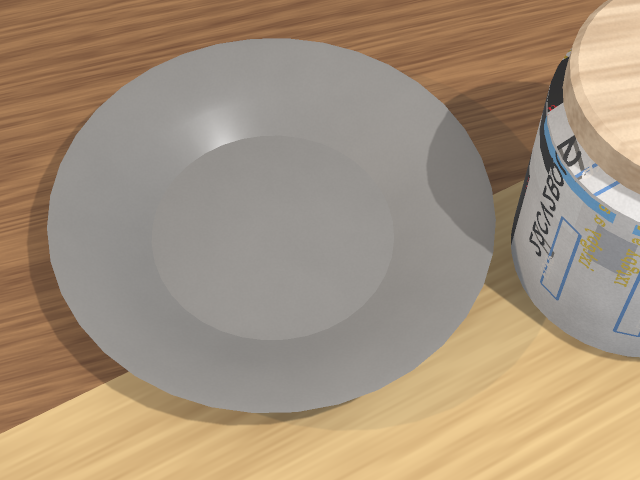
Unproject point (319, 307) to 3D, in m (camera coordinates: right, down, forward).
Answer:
(0.000, 0.022, 0.410)

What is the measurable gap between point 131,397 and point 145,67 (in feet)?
0.447

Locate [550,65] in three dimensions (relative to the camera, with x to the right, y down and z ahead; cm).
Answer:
(8.7, -6.6, 47.2)

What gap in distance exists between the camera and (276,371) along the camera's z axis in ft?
1.274

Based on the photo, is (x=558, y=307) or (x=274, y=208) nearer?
(x=558, y=307)

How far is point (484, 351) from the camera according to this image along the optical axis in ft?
1.335

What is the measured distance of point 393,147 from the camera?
0.438 m

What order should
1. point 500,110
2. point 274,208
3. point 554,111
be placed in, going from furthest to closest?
point 500,110
point 274,208
point 554,111

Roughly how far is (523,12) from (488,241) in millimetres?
122

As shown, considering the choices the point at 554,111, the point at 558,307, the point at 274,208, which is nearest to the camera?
the point at 554,111

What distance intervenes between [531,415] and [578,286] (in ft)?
0.149

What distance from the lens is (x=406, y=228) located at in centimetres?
42.4

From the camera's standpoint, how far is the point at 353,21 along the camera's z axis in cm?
48.3

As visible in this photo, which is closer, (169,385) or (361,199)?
(169,385)

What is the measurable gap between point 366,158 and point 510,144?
0.178 ft

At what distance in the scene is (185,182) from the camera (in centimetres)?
43.6

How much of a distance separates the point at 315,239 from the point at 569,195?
0.101 meters

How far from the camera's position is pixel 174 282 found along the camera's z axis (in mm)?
414

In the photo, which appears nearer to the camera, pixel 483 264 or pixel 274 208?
pixel 483 264

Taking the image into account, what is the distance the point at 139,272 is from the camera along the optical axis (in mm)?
412

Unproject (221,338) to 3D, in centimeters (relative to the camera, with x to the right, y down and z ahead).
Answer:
(-3.2, 3.2, 40.1)

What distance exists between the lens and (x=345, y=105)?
0.446 metres

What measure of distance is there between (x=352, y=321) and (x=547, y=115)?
0.095m
